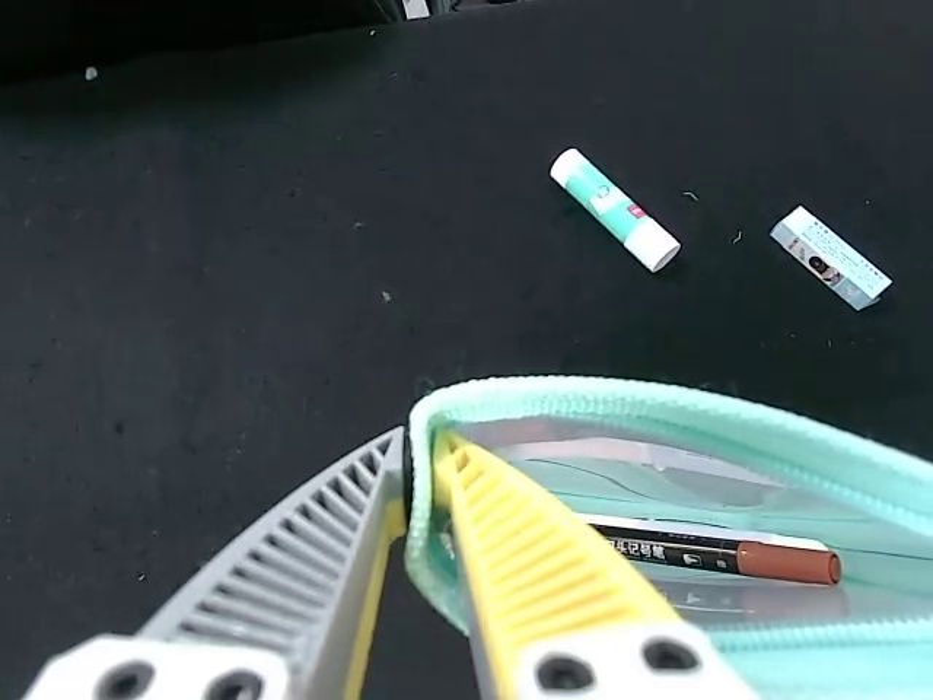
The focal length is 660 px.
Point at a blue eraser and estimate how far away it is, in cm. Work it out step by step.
Pixel: (828, 255)
Opposite edges: (783, 219), (878, 299)
Apparent size = √((878 - 783)² + (299 - 219)²) = 124 px
Physical size ≈ 5.1 cm
Depth = focal length · physical size / apparent size = 660 · 5.1 / 124 = 27.1 cm
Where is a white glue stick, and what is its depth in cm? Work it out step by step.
Pixel: (614, 209)
Opposite edges: (556, 159), (669, 260)
Apparent size = √((669 - 556)² + (260 - 159)²) = 152 px
Physical size ≈ 6.9 cm
Depth = focal length · physical size / apparent size = 660 · 6.9 / 152 = 30.0 cm
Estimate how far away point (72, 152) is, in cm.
31.3
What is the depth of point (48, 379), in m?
0.290
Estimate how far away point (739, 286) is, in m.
0.294
